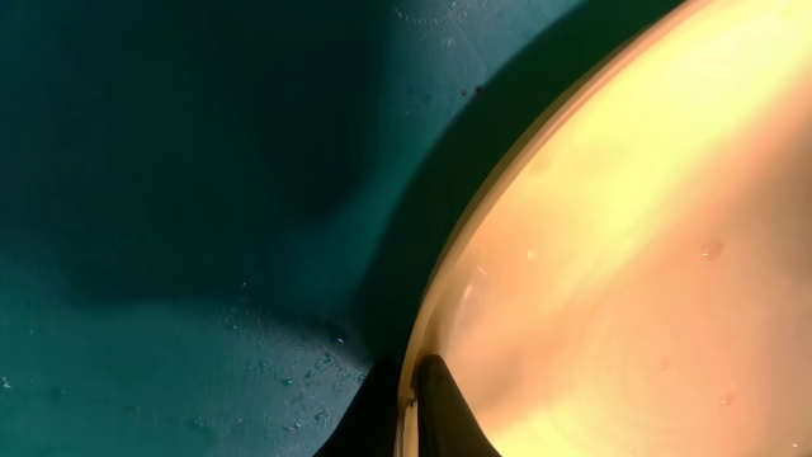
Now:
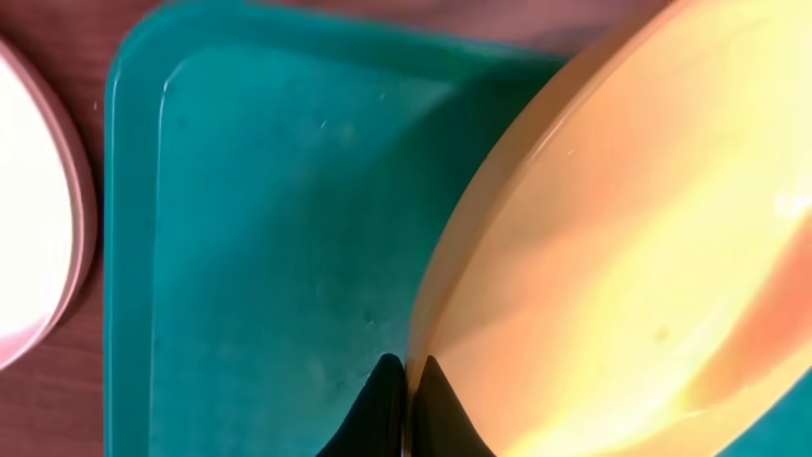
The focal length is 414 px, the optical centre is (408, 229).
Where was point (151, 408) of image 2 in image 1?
out of view
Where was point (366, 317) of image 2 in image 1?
[197, 428]
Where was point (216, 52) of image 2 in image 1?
out of view
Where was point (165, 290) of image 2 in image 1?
out of view
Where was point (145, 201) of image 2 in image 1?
out of view
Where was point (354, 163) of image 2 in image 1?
[18, 108]
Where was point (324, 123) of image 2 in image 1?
out of view
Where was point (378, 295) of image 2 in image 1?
[209, 388]
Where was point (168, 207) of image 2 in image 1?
out of view
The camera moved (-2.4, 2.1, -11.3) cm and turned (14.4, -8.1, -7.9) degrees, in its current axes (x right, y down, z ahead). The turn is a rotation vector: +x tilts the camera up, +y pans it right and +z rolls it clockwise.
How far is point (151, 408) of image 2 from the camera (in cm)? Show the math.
Match in image 1: out of view, so can't triangulate
Depth by eye ≈ 21.7 cm
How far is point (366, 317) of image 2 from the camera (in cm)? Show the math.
Match in image 1: (197, 428)
Lens distortion: small
Without the rotation = (197, 428) rotated by (-14.4, 8.1, 7.9) degrees = (206, 524)
Disparity in y = 524 − 317 = 207 px
Pixels from centre = 524 − 229 = 295 px
Depth = (focal length × move down − pixels from centre × move ahead) / disparity = (414 × 2.1 − 295 × (-11.3)) / 207 = (869.4 − (-3333.5)) / 207 = 4202.9 / 207 = 20.3 cm
